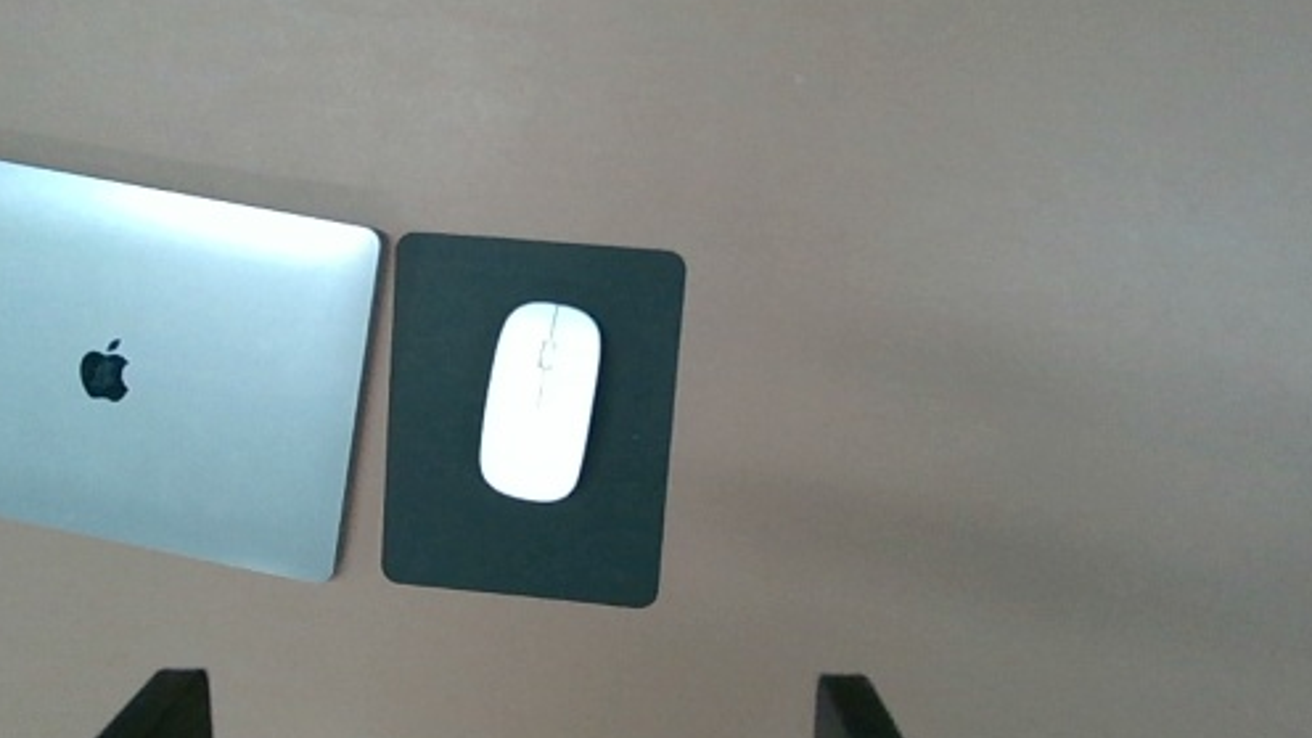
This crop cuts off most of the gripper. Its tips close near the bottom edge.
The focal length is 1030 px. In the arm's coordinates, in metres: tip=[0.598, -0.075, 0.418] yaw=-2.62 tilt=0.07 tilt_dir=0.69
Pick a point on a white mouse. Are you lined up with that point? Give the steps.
White mouse: pixel (543, 387)
Spot straight below the gripper: (609, 375)
Offset right in the picture ~ -0.036 m
Offset up in the picture ~ -0.004 m
Picture right, in the arm's axes = (cos(yaw), sin(yaw)) = (cos(-2.62), sin(-2.62)) = (-0.867, -0.498)
Picture up, in the arm's axes = (-sin(yaw), cos(yaw)) = (0.498, -0.867)
Move = offset right * picture right + offset up * picture up = -0.036 * (-0.867, -0.498) + (-0.004) * (0.498, -0.867) = (0.029, 0.021) m
Goal = tip + move = (0.598, -0.075) + (0.029, 0.021) = (0.627, -0.054) m
Length of the move = sqrt(0.029**2 + 0.021**2) = 0.036 m
Lined up (within 0.02 m)? 0.036 >= 0.02, so no
